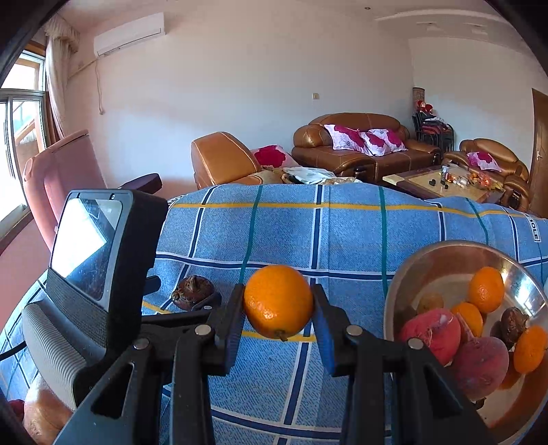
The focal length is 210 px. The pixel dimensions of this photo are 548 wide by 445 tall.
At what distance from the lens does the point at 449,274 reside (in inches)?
6.82

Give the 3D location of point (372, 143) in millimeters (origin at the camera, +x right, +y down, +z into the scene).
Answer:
(1097, -1061, 2068)

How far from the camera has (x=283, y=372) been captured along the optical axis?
0.138m

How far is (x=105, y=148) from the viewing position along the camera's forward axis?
61.89 inches

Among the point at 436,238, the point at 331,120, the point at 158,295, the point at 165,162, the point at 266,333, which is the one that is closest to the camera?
the point at 266,333

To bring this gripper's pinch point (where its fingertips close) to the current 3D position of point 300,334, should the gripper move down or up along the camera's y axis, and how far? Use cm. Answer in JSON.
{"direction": "down", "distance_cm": 4.7}

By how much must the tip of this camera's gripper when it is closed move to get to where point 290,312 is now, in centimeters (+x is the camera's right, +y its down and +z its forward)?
(0.5, -0.1, -3.7)

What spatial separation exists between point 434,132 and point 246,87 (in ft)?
9.917

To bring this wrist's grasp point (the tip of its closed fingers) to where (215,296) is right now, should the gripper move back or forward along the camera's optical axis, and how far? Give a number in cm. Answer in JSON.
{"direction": "forward", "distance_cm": 7.8}

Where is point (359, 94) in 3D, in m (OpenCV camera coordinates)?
(1.244, -2.113, 2.439)

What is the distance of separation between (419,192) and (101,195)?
1.466m

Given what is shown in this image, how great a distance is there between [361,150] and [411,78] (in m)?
2.837

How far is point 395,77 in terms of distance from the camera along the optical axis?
8.153 feet

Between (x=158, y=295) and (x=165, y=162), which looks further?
(x=165, y=162)

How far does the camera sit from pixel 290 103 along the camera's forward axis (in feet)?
7.213

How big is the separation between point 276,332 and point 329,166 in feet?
6.544

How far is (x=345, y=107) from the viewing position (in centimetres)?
247.1

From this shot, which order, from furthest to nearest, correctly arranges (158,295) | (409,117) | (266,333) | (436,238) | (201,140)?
(409,117)
(201,140)
(158,295)
(436,238)
(266,333)

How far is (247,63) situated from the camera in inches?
69.69

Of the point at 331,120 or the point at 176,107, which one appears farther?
the point at 331,120

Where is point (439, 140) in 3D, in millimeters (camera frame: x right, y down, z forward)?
(2712, -1591, 2436)

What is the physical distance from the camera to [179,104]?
173.6cm

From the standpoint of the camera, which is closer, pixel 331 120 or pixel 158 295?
pixel 158 295

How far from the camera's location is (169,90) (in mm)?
1606

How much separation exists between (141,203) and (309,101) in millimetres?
2813

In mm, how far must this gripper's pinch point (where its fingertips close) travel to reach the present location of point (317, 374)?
73
